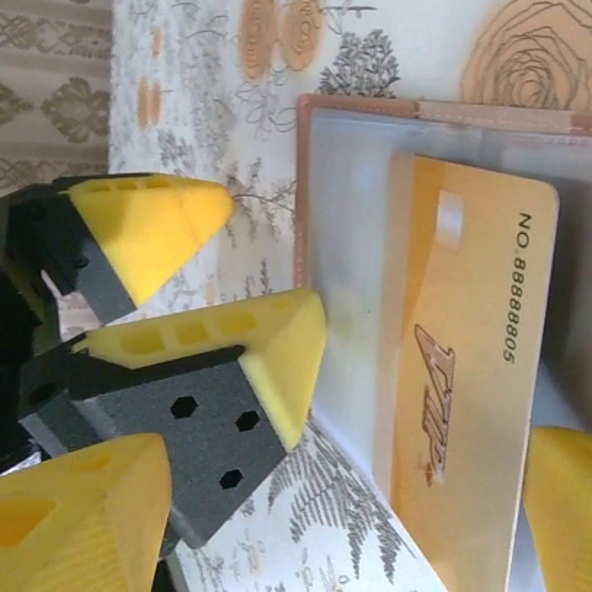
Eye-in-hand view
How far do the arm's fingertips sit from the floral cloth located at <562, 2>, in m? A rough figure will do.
0.09m away.
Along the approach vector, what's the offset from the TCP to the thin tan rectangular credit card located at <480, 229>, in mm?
That'd be 25mm.
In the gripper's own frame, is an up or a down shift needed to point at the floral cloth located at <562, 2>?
Move the gripper up.
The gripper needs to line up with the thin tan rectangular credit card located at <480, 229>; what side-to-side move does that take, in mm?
Best guess: 24mm right.
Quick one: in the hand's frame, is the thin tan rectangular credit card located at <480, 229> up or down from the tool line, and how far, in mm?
The gripper should go 30mm up.
